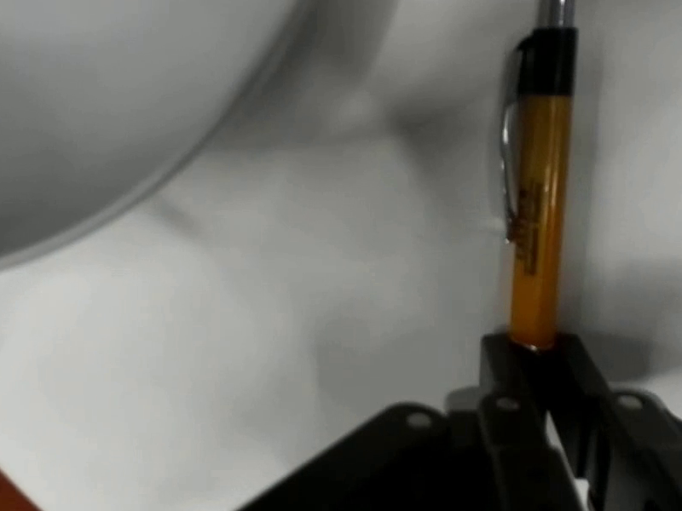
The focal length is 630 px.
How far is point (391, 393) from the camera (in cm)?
18.3
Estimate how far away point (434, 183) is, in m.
0.160
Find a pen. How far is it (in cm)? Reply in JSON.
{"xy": [542, 205], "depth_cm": 14.9}
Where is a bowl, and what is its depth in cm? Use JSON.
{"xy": [60, 127], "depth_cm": 13.0}
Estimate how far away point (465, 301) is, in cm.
17.2
